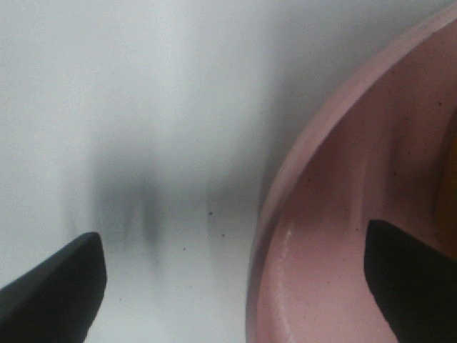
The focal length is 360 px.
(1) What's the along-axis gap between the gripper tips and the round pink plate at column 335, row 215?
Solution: Approx. 1.3 centimetres
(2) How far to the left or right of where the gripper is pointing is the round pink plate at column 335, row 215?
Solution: 3.9 centimetres right
